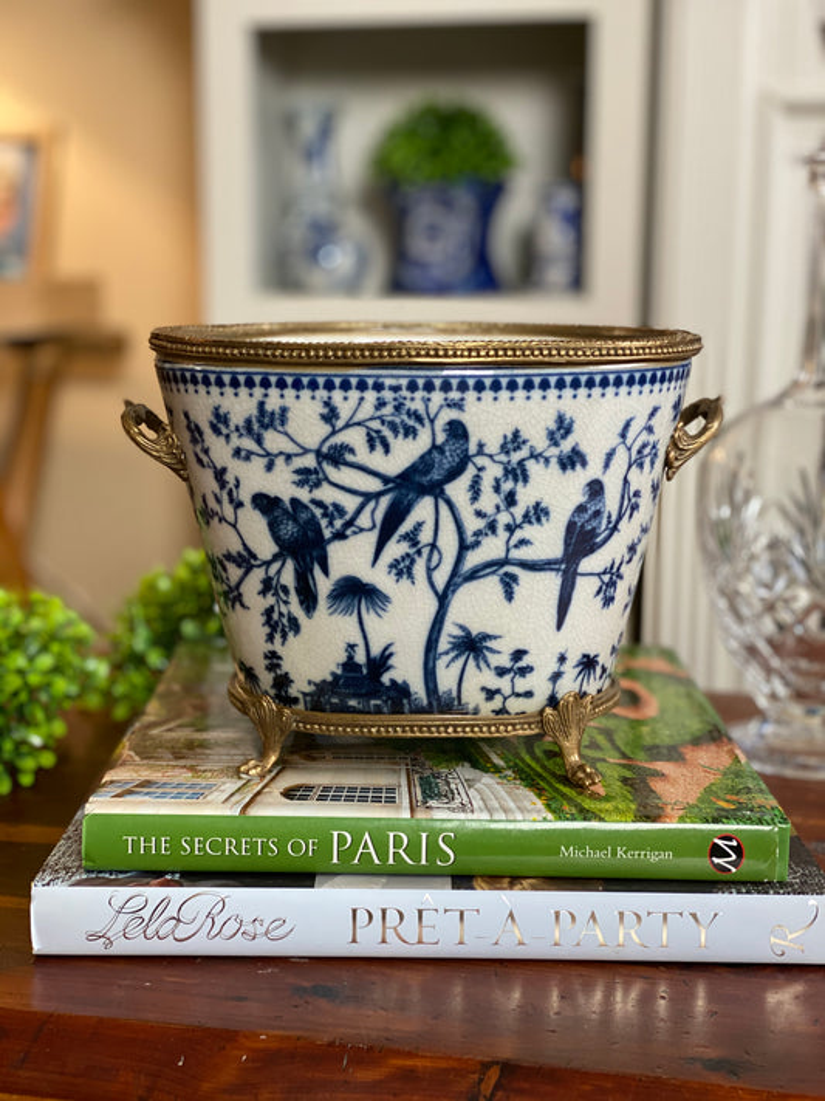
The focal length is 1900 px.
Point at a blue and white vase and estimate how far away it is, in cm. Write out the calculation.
Pixel: (421, 511)
Opposite edges: (129, 432), (649, 525)
Size in pixels = sqrt((649 - 129)^2 + (525 - 432)^2) = 528 px
True size: about 19.7 cm
Depth = focal length * true size / size in pixels = 1900 * 19.7 / 528 = 70.9 cm
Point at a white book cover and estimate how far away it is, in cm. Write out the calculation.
Pixel: (427, 914)
Opposite edges: (31, 908), (824, 920)
Size in pixels = sqrt((824 - 31)^2 + (920 - 908)^2) = 793 px
True size: about 29.1 cm
Depth = focal length * true size / size in pixels = 1900 * 29.1 / 793 = 69.7 cm
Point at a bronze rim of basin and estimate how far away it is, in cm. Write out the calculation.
Pixel: (418, 346)
Opposite edges: (149, 341), (697, 346)
Size in pixels = sqrt((697 - 149)^2 + (346 - 341)^2) = 548 px
True size: about 20.1 cm
Depth = focal length * true size / size in pixels = 1900 * 20.1 / 548 = 69.7 cm
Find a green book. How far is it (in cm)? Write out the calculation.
Pixel: (435, 795)
Opposite edges: (101, 788), (770, 795)
Size in pixels = sqrt((770 - 101)^2 + (795 - 788)^2) = 669 px
True size: about 25.4 cm
Depth = focal length * true size / size in pixels = 1900 * 25.4 / 669 = 72.1 cm
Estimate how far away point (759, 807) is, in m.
0.720
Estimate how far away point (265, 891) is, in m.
0.695
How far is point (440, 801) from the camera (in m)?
0.718
